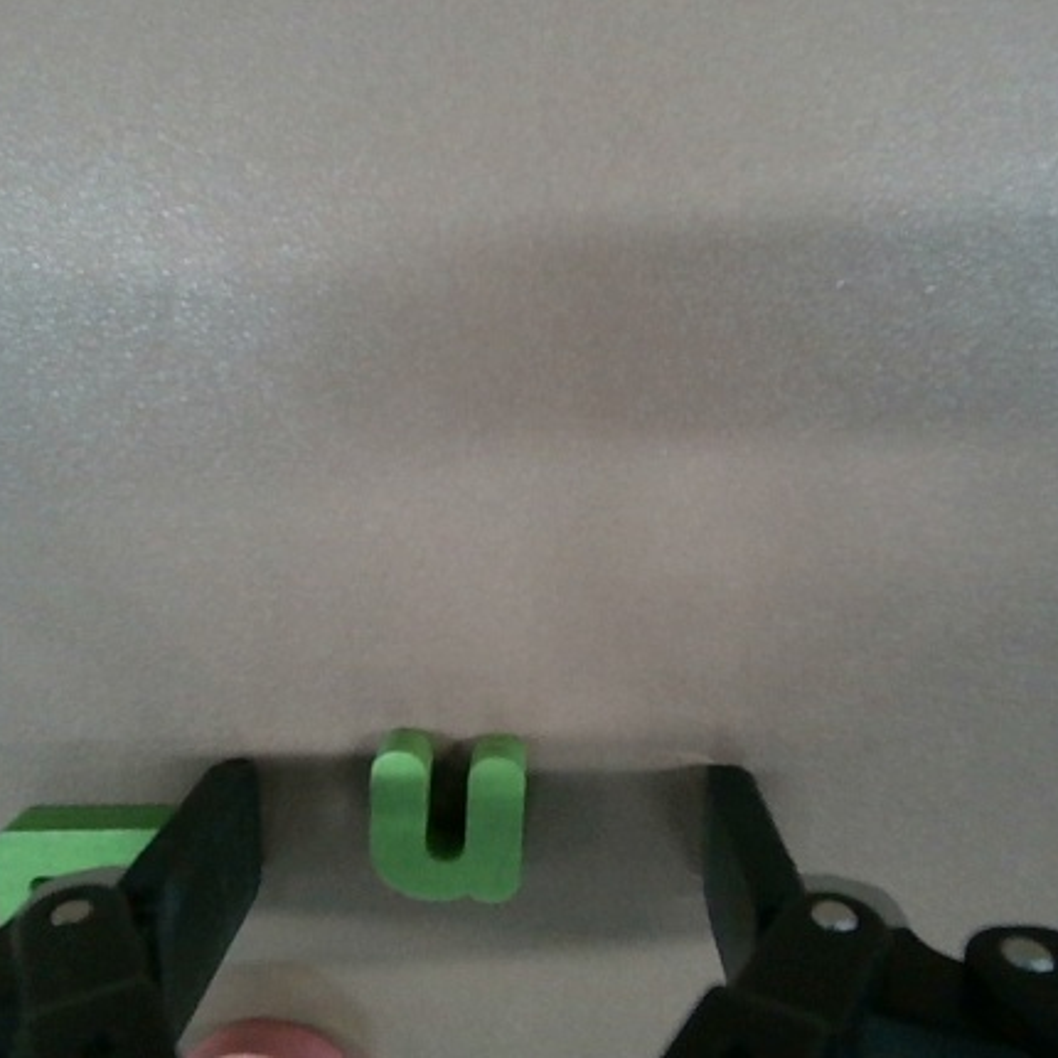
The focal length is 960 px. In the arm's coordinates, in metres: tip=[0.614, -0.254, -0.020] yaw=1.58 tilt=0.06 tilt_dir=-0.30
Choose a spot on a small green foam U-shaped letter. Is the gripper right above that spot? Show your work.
Small green foam U-shaped letter: pixel (449, 874)
Going straight down, the gripper lands at: (477, 838)
Error right in the picture ≈ -0.002 m
Error up in the picture ≈ 0.005 m, after correcting for the viewing angle (in raw pixels, the point is below the landing spot)
Picture right, in the arm's axes = (cos(yaw), sin(yaw)) = (cos(1.58), sin(1.58)) = (-0.009, 1.000)
Picture up, in the arm's axes = (-sin(yaw), cos(yaw)) = (-1.000, -0.009)
Move = error right * picture right + error up * picture up = -0.002 * (-0.009, 1.000) + 0.005 * (-1.000, -0.009) = (-0.005, -0.002) m
New position = tip + move = (0.614, -0.254) + (-0.005, -0.002) = (0.609, -0.256) m
Distance to move = sqrt((-0.005)^2 + (-0.002)^2) = 0.005 m
Lined up (within 0.02 m)? 0.005 < 0.02, so yes
